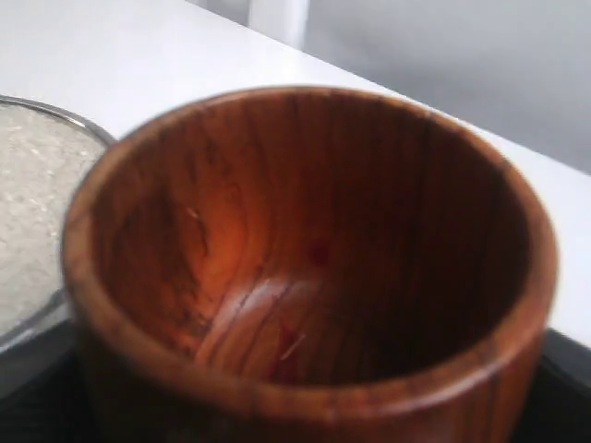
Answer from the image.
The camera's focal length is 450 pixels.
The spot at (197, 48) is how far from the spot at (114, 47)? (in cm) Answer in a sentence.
The segment joining the spot at (114, 47) and the spot at (197, 48) has a length of 8.8 centimetres.
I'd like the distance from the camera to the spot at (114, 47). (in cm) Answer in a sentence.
The spot at (114, 47) lies at roughly 48.5 centimetres from the camera.
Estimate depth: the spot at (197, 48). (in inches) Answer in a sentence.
The spot at (197, 48) lies at roughly 20.5 inches from the camera.
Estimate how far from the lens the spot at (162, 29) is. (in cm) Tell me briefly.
The depth of the spot at (162, 29) is 55.4 centimetres.
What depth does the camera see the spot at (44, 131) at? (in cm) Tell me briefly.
The depth of the spot at (44, 131) is 28.4 centimetres.
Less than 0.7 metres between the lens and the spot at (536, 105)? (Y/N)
Y
